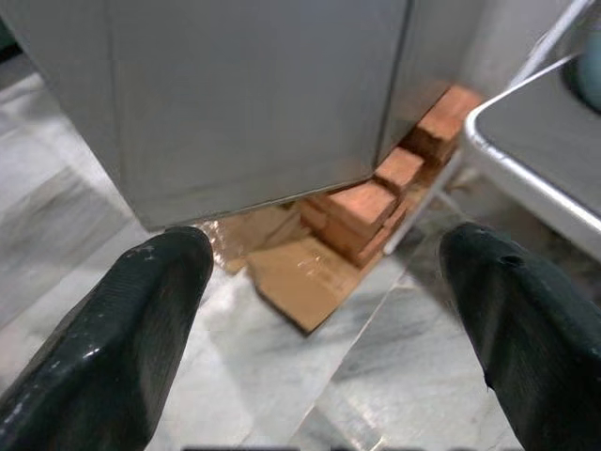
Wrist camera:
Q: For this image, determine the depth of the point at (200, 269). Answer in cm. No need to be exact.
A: 9 cm
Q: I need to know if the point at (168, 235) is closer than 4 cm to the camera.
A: nope
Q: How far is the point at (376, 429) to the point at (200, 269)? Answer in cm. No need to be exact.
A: 74 cm
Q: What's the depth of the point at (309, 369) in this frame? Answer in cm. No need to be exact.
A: 77 cm
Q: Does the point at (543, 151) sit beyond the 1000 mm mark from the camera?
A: nope
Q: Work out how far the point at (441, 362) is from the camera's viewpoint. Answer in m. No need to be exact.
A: 0.77 m
